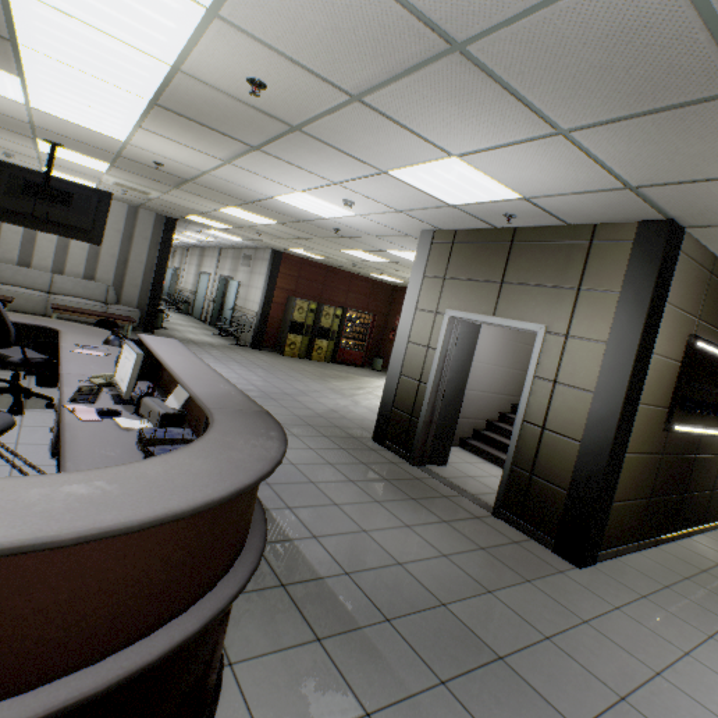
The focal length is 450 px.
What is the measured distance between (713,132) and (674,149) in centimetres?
28

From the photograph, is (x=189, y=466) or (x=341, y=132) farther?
(x=341, y=132)

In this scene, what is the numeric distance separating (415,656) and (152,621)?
1.81 m

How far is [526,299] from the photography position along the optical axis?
497cm

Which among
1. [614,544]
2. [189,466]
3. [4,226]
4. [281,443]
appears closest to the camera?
[189,466]

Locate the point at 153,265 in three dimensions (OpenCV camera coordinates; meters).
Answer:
(-5.67, -2.64, 12.60)

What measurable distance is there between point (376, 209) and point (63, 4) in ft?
12.6

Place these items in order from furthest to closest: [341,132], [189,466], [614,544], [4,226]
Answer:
[4,226], [614,544], [341,132], [189,466]

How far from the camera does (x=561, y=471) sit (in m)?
4.39

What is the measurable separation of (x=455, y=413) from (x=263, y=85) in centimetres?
461

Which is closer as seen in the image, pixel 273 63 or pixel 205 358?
pixel 273 63

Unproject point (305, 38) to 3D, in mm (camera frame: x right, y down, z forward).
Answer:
(-302, -1844, 2513)

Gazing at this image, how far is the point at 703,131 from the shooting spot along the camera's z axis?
2.41m

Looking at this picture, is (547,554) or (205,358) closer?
(547,554)

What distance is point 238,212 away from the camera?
353 inches

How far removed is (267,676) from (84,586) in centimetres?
150

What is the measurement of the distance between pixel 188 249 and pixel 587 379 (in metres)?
23.6

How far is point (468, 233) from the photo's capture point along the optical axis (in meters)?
5.85

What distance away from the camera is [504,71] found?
2.34m

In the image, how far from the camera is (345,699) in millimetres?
2209

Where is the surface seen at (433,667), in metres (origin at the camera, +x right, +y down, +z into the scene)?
(0.42, 1.72, 2.53)

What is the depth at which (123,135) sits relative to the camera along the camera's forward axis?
18.0 feet

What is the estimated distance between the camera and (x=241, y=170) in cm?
574
